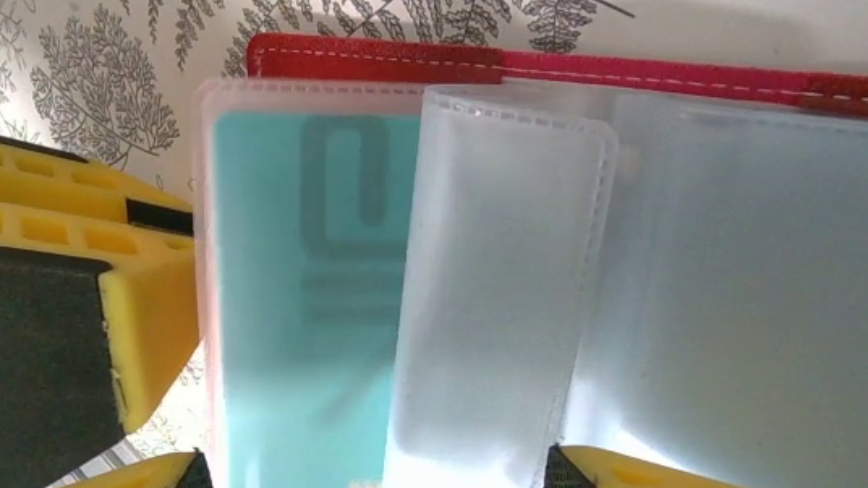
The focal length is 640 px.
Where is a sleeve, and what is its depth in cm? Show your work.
Position in the image: (488, 302)
Edges: (398, 350), (571, 369)
Size in pixels = √((571 − 398)² + (369 − 350)²) = 174 px
True size ≈ 2.7 cm
Distance from the camera = focal length × true size ÷ size in pixels = 640 × 2.7 ÷ 174 = 9.9 cm
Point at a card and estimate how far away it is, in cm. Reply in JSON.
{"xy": [295, 336], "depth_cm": 10.9}
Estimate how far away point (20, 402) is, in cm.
10.7
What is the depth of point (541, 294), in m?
0.094
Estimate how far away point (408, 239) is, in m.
0.097
